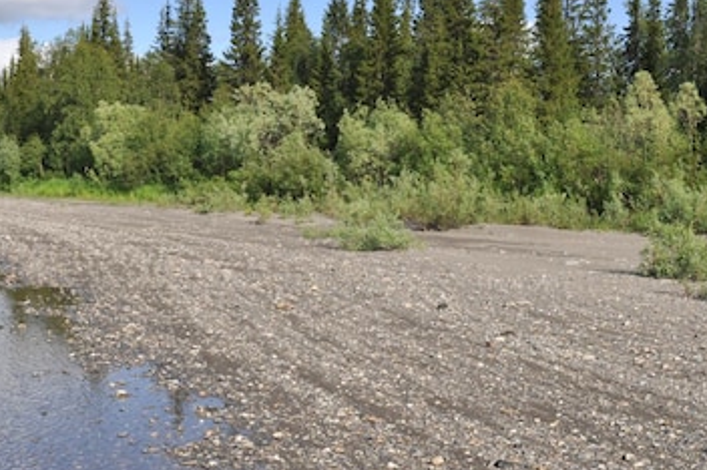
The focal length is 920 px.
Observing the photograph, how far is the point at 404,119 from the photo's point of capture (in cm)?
5484

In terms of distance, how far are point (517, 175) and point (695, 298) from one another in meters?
26.2

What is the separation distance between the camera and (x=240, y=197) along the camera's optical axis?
52.9 m

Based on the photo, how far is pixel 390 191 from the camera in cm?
4319

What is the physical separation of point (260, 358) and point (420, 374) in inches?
101

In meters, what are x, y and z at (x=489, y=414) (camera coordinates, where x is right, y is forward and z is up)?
(1.54, 10.63, -2.04)

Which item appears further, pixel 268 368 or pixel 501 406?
pixel 268 368

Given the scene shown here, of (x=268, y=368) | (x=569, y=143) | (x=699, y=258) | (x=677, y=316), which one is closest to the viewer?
(x=268, y=368)

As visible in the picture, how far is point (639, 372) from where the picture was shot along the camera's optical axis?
12518 millimetres

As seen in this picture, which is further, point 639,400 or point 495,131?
point 495,131

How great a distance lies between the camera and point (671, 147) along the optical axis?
39.4 meters

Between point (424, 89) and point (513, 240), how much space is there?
33391 mm

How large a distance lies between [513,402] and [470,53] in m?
57.6

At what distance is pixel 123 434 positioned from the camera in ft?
33.6

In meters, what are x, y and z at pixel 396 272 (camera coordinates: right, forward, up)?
(1.07, 23.19, -0.93)

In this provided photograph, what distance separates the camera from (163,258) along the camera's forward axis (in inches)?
1077

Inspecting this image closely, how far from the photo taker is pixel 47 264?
27.0 metres

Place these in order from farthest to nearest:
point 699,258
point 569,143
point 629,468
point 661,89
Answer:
point 661,89
point 569,143
point 699,258
point 629,468

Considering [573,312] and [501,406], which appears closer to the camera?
[501,406]

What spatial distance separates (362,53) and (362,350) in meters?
64.5

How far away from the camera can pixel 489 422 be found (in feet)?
33.7

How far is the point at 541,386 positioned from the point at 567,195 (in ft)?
101

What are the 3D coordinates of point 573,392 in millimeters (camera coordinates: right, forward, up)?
(2689, 11511, -1931)
